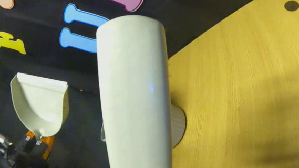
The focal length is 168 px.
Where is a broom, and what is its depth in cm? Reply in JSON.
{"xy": [134, 110], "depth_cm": 7.9}
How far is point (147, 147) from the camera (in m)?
0.082
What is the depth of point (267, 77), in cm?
33.2
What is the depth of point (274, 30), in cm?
32.0
